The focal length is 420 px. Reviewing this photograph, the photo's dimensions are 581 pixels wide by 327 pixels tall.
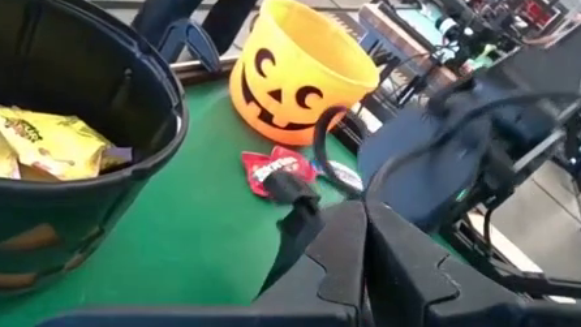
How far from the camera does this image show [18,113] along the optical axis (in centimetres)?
27.8

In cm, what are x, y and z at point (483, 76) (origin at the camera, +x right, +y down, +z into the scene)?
(13.9, -6.3, 29.1)

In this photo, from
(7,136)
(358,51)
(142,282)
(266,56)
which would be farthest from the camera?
(358,51)

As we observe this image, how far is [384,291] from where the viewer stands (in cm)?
8.2

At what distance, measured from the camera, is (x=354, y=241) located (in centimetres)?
8.0

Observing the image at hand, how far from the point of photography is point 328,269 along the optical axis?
0.07 metres

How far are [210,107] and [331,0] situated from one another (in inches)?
179.29

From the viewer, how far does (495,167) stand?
0.867 feet

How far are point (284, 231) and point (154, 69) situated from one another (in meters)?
0.15

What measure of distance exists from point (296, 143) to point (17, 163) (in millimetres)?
338

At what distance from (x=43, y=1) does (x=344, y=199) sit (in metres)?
0.38

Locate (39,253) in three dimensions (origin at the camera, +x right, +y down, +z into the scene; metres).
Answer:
(-0.129, 0.046, 0.232)

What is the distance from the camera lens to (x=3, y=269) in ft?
0.76

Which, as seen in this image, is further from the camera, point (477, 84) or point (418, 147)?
point (477, 84)

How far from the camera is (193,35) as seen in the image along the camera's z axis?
1.864 feet

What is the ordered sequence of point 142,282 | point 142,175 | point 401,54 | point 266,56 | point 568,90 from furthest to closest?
point 401,54
point 266,56
point 142,282
point 568,90
point 142,175

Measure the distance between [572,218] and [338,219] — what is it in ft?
15.25

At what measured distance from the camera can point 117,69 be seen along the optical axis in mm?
315

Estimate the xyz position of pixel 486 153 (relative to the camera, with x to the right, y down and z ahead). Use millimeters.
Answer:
(125, -7, 259)

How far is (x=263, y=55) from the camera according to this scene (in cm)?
48.3

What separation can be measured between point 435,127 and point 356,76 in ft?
1.09

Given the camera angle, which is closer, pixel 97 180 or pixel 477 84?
pixel 97 180

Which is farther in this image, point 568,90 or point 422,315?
point 568,90
